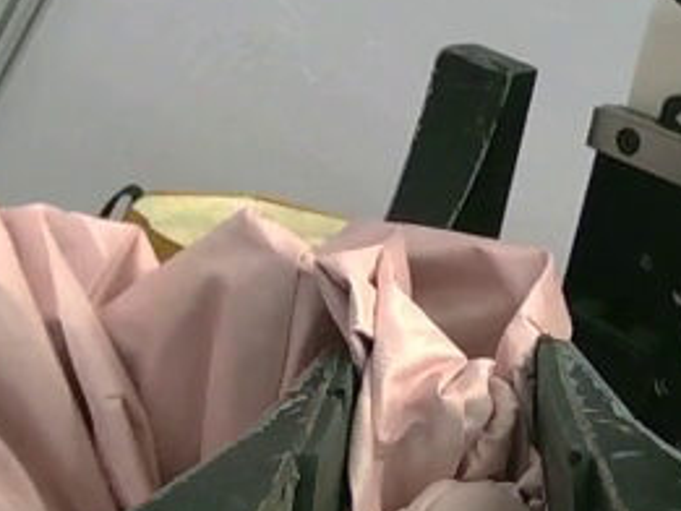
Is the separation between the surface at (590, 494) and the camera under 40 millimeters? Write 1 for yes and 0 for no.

0

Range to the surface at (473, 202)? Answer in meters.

0.215 meters

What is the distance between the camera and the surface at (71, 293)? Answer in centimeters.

16.7 centimeters

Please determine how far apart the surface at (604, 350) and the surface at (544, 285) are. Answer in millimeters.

77 millimeters

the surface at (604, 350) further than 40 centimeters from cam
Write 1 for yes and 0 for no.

0

